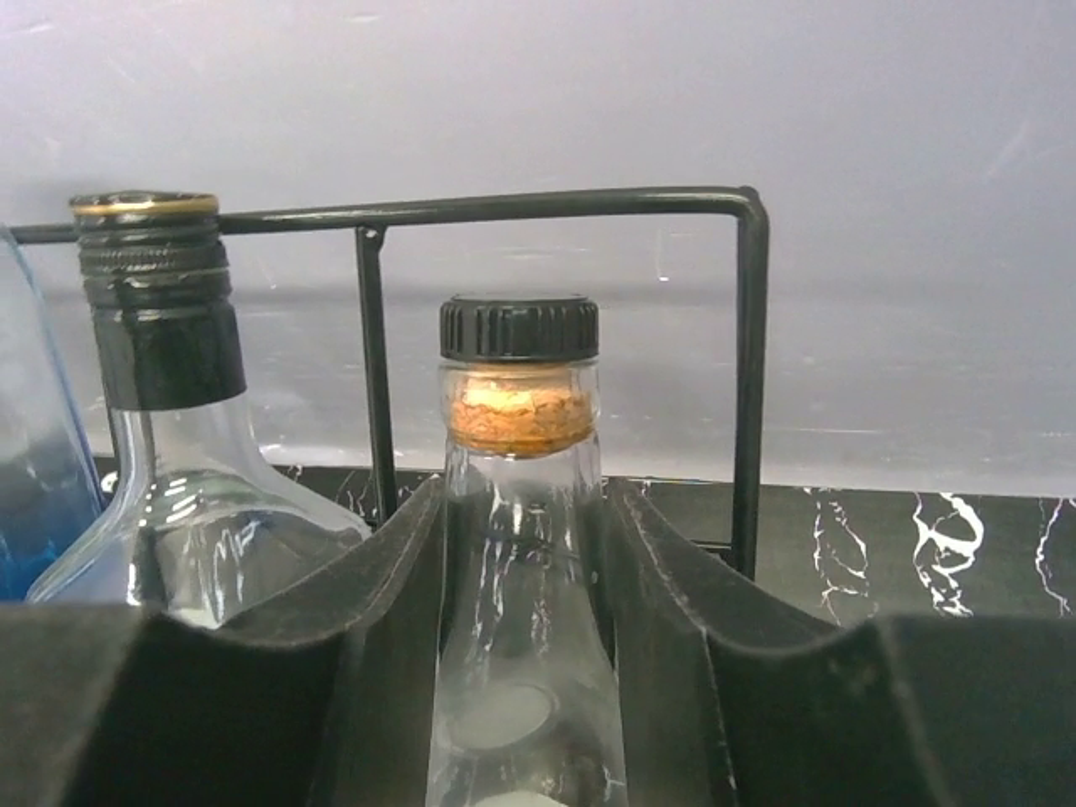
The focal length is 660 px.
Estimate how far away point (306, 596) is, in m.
0.083
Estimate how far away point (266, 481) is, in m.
0.163
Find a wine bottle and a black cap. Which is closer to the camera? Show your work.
Wine bottle: pixel (204, 533), depth ≈ 14.8 cm
Black cap: pixel (483, 328), depth ≈ 11.2 cm
Comparison: 11.2 < 14.8
Closer: black cap
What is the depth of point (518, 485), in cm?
11.9
